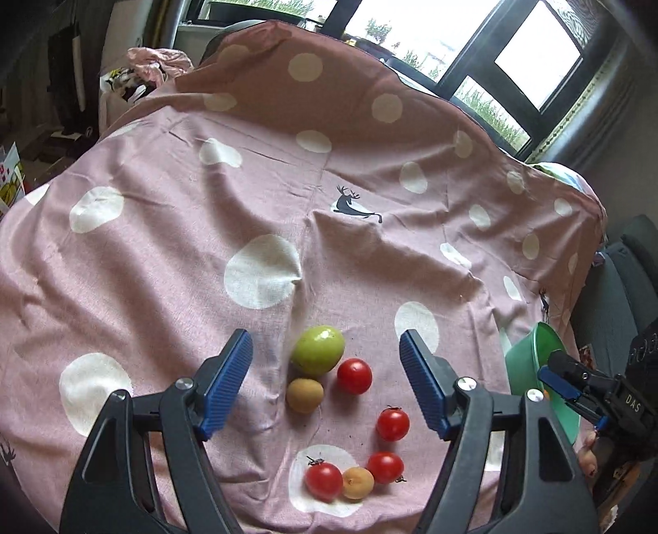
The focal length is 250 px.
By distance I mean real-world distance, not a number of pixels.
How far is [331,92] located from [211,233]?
0.388 metres

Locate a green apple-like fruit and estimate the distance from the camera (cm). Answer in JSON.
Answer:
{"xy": [319, 349], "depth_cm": 17.7}

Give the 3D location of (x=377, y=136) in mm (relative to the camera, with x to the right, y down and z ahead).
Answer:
(95, -265, 451)

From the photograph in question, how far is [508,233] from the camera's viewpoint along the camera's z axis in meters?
0.519

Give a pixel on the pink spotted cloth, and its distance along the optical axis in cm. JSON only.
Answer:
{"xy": [165, 255], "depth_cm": 18.8}

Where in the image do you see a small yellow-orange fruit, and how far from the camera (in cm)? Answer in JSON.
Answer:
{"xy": [358, 483], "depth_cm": 13.0}

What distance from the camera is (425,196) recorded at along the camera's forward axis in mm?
439

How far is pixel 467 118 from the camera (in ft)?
1.546

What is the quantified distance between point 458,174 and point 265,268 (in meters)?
0.491

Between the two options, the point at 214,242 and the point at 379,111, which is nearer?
the point at 214,242

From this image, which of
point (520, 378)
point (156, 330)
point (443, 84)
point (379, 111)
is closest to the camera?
point (156, 330)

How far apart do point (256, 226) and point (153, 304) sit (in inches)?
4.52

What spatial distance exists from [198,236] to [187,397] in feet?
0.579

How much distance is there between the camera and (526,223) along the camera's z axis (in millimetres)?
517

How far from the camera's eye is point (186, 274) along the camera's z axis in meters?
0.187

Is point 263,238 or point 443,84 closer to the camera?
point 263,238

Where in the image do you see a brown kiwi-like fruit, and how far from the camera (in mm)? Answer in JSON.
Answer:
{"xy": [304, 394], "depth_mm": 162}

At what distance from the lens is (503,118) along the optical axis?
975mm

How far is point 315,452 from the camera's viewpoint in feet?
0.505

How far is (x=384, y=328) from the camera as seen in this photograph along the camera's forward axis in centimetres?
25.2

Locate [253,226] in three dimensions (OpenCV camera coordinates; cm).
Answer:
(-7.0, -3.9, 22.2)
